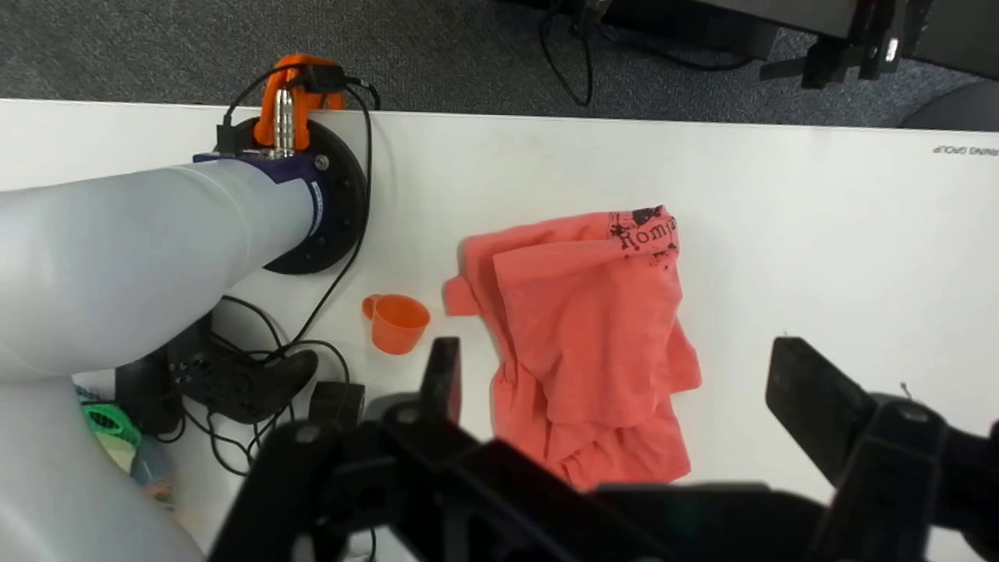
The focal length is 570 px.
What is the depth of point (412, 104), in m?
1.28
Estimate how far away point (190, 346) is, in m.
0.59
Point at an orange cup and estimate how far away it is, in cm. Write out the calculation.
Pixel: (396, 314)
Opposite edges: (372, 324), (427, 324)
Size in the image = 427 - 372 = 55 px
Physical size: about 5.7 cm
Distance = focal length * physical size / size in the image = 570 * 5.7 / 55 = 59.1 cm
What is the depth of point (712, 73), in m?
1.26
